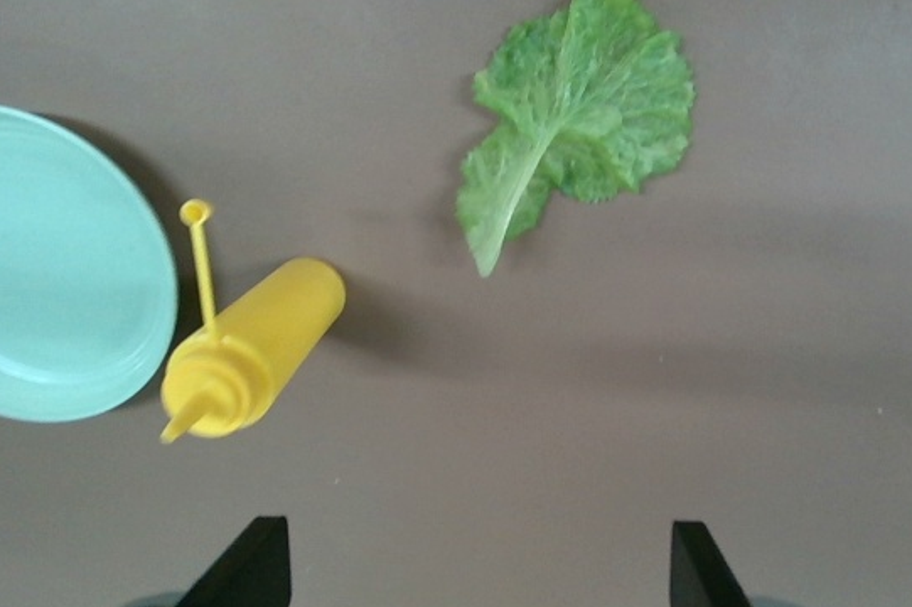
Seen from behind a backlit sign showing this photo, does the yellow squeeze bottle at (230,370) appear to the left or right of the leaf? Right.
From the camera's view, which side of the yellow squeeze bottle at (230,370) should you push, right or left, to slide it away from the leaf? Right.
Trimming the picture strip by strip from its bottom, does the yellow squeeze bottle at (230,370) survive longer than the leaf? No.
